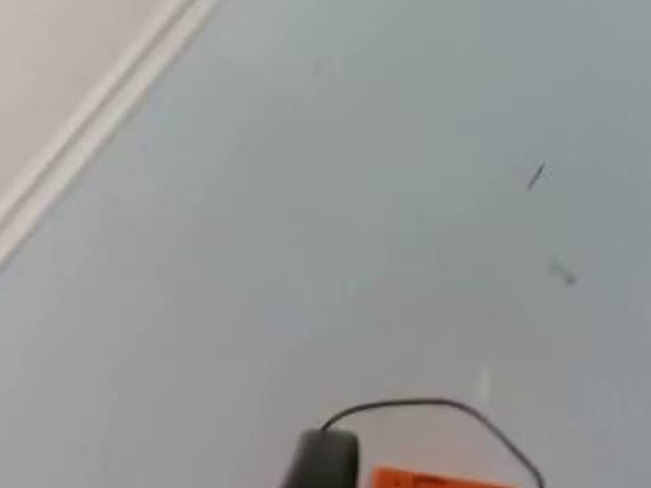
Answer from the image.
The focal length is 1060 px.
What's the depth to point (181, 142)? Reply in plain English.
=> The distance from the camera to point (181, 142) is 16.9 inches.
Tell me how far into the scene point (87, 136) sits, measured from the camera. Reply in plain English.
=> The picture puts point (87, 136) at a depth of 17.0 inches.
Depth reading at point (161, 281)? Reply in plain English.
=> Point (161, 281) has a depth from the camera of 16.4 inches.
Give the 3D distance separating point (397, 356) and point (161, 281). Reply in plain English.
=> The segment joining point (397, 356) and point (161, 281) has a length of 3.8 inches.
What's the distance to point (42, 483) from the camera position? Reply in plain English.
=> The estimated depth of point (42, 483) from the camera is 15.9 inches.
